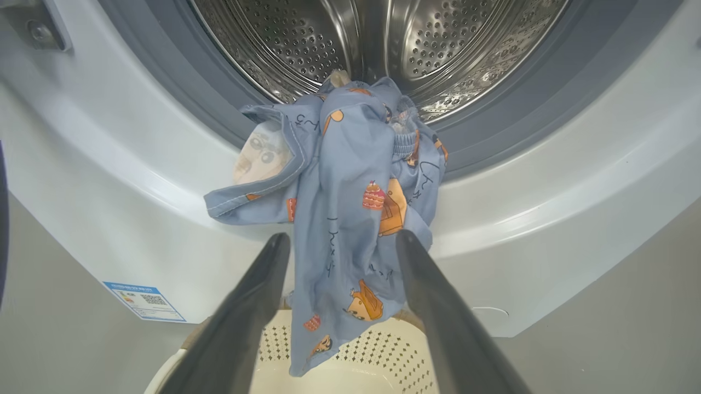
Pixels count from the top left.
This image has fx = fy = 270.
camera to the grey rubber gasket seen at x=165, y=71 distance pls
1. 6 inches
2. 3 inches
3. 4 inches
Answer: 1. 6 inches
Camera-to-light blue cartoon-print clothes seen at x=350, y=219 range?
1. 7 inches
2. 4 inches
Answer: 1. 7 inches
Work out how far pixel x=357, y=119 is from the camera's viewpoint.
1. 4 inches
2. 12 inches
3. 20 inches
4. 7 inches
Answer: 4. 7 inches
Estimate the real-world distance between pixel x=186, y=83 and the light blue cartoon-print clothes seen at x=350, y=219.
1. 10 inches
2. 5 inches
3. 21 inches
4. 3 inches
Answer: 2. 5 inches
is pixel x=412, y=210 more distant from the lens than pixel x=186, y=83
1. No
2. Yes
Answer: 2. Yes
Work out whether pixel x=409, y=123 or pixel x=161, y=93 is the more distant one.
1. pixel x=161, y=93
2. pixel x=409, y=123
Answer: 2. pixel x=409, y=123
